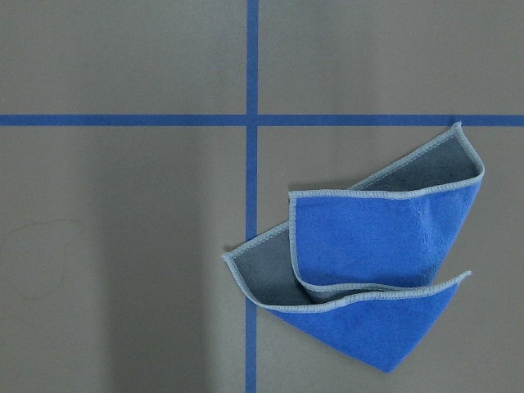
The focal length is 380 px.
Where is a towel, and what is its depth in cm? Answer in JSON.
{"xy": [346, 272], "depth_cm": 33.4}
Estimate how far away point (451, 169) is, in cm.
33.4
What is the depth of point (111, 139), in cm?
33.7
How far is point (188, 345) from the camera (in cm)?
34.4
